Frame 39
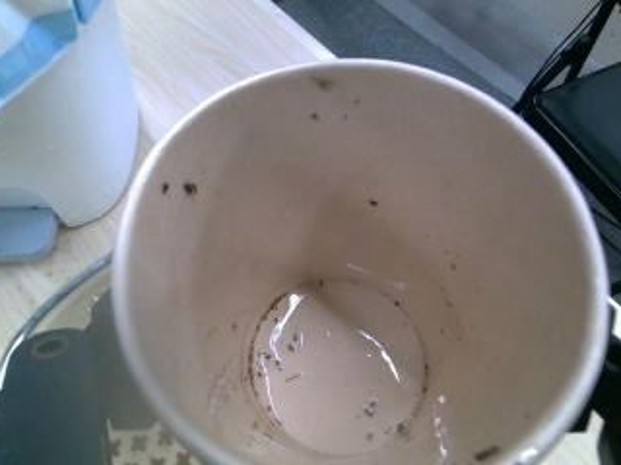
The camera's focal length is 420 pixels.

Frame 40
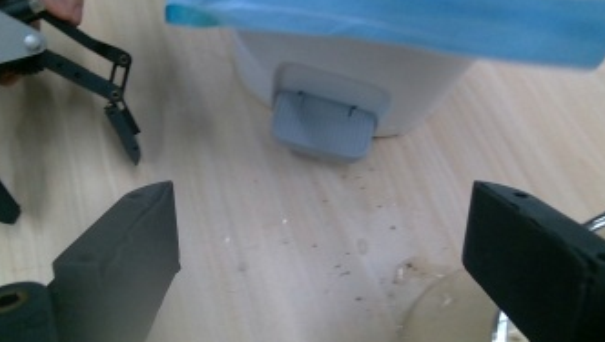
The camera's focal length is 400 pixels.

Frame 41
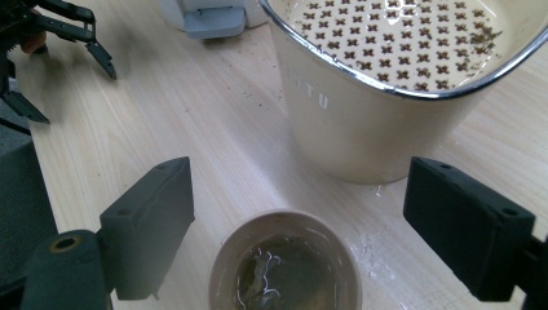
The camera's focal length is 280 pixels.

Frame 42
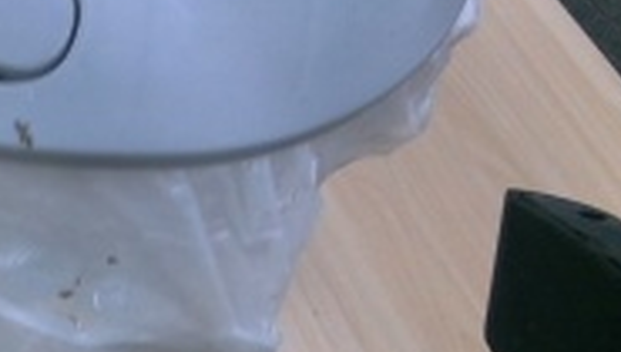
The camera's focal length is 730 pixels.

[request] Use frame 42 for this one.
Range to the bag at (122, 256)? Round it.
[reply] ~13 cm
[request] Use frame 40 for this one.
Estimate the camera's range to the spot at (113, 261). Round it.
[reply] ~7 cm
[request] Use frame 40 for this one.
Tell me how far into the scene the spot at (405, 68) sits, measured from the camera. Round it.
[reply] ~22 cm
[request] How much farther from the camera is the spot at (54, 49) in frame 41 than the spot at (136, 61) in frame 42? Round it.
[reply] 25 cm
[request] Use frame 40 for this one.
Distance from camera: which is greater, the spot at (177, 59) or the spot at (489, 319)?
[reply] The spot at (177, 59)
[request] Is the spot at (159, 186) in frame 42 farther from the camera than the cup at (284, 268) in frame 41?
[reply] No
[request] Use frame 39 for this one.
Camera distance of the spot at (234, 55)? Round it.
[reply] ~46 cm
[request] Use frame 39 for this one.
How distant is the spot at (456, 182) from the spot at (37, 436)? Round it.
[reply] ~9 cm
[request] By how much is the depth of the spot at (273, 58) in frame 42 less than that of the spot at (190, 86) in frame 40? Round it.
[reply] 18 cm
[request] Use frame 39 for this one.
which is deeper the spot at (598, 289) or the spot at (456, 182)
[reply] The spot at (456, 182)
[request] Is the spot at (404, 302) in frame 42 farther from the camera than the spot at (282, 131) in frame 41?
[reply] Yes
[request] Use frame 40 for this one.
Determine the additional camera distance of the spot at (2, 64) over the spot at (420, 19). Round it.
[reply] ~6 cm
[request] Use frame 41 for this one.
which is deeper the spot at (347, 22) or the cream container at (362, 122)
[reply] The spot at (347, 22)
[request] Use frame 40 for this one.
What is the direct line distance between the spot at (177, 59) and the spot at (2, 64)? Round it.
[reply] ~14 cm
